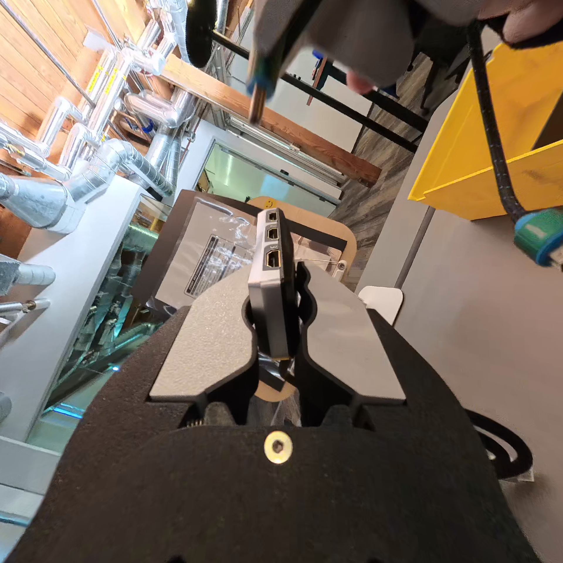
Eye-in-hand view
Question: Which of the two, the point at column 522, row 491 or the point at column 493, row 234, is further from the camera?
Answer: The point at column 493, row 234.

Question: distance from camera to the point at column 70, row 52?
Answer: 7.6 feet.

Question: From the camera's point of view, is the point at column 117, row 140 more than 20 feet away?
Answer: No.

Question: Tell me: the point at column 268, row 137 or the point at column 48, row 64, which is nearer the camera?
Answer: The point at column 48, row 64.

